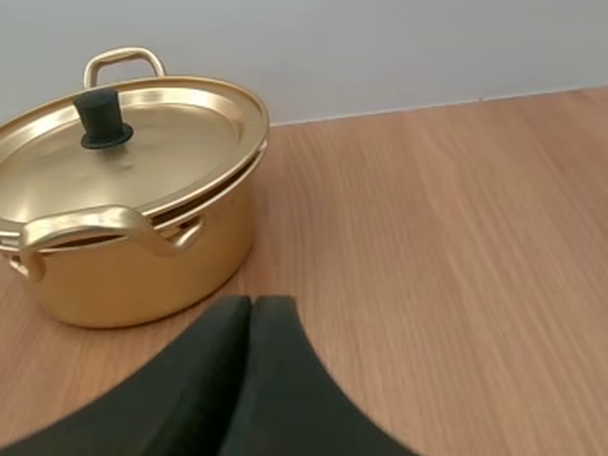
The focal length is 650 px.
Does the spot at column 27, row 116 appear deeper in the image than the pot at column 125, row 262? Yes
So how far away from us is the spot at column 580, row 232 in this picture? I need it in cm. ~34.5 centimetres
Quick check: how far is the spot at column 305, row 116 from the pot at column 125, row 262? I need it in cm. ~23.6 centimetres
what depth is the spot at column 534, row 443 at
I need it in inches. ~9.9 inches
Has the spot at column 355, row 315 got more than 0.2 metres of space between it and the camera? Yes
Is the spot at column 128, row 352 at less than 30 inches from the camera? Yes
